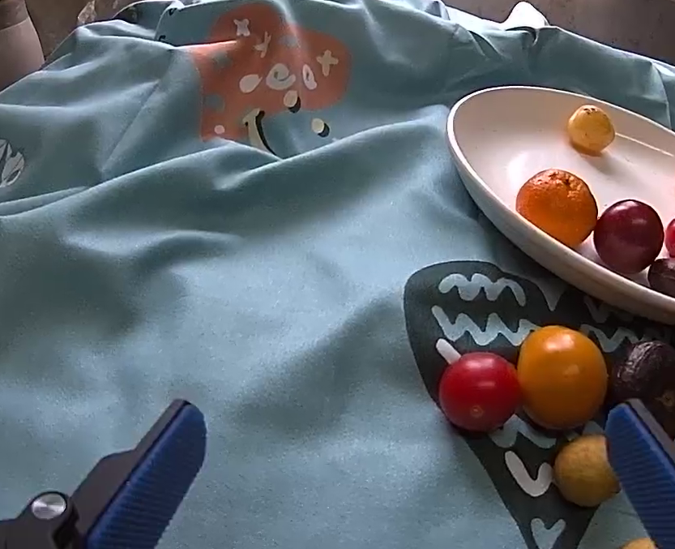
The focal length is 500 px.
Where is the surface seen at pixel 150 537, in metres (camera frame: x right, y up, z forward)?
(-0.039, -0.052, 0.084)

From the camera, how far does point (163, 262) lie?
21.4 centimetres

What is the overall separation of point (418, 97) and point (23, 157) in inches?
11.48

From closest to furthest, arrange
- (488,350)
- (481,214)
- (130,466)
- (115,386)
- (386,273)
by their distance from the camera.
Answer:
1. (130,466)
2. (115,386)
3. (488,350)
4. (386,273)
5. (481,214)

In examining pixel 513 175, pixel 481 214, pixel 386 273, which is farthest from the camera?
pixel 513 175

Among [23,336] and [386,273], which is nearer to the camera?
[23,336]

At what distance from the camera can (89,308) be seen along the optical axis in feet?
0.628

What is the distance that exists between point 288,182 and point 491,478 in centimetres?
17.6

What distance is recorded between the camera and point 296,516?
148mm

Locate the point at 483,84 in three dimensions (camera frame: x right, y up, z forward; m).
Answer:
(0.122, 0.163, 0.392)

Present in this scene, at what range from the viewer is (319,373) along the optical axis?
0.600 feet

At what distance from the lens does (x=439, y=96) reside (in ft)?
1.246

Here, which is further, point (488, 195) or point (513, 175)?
point (513, 175)

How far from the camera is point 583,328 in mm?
210

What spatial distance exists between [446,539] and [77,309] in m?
0.168

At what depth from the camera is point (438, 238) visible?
0.824 ft

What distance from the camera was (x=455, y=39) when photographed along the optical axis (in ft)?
1.247

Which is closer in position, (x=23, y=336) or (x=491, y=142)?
(x=23, y=336)

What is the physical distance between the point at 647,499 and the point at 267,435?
0.123 m

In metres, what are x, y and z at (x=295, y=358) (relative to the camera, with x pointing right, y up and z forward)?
(-0.016, -0.031, 0.184)

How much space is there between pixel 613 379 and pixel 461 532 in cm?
8.3

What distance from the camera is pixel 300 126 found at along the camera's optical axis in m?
0.309

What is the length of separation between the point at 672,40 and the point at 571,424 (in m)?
1.203
